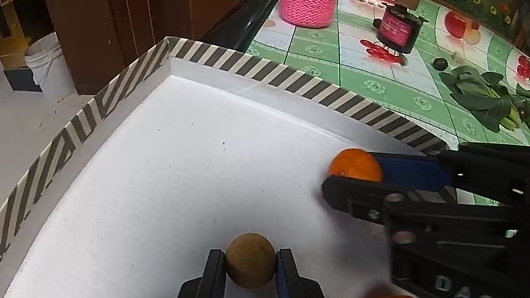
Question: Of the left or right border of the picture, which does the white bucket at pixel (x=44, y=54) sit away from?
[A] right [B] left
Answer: [A] right

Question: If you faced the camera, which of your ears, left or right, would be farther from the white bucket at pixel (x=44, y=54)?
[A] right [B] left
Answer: [B] left

